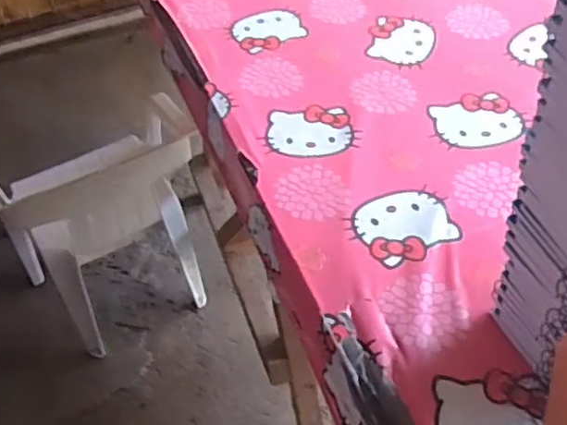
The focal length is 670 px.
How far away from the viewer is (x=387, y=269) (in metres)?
0.51

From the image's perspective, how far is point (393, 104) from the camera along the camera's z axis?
65.7 centimetres

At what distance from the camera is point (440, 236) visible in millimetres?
536

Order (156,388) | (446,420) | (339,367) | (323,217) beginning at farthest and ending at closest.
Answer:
(156,388), (323,217), (339,367), (446,420)

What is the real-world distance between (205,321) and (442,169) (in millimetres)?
1035

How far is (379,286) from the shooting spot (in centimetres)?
50.1

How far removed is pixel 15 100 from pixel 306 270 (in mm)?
1306

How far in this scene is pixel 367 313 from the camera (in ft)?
1.58

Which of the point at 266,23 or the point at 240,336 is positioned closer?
the point at 266,23

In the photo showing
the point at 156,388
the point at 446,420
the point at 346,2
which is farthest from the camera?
the point at 156,388

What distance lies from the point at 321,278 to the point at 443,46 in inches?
13.13

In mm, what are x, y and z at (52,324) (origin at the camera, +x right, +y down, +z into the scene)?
(-566, 275, 1583)

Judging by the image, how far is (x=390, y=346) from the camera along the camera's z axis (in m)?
0.46

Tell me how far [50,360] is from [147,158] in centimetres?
67.4

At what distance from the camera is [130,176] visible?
3.933 feet

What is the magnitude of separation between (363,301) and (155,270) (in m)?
1.20

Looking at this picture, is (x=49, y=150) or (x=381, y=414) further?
(x=49, y=150)

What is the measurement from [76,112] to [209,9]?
3.069ft

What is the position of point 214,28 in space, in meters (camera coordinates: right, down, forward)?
(-0.078, -0.201, 0.759)

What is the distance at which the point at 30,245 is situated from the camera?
1.45 metres

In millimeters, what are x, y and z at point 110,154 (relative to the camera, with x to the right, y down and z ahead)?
(-376, -122, 1447)

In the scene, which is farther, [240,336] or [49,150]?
[49,150]

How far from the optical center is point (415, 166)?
0.59 meters
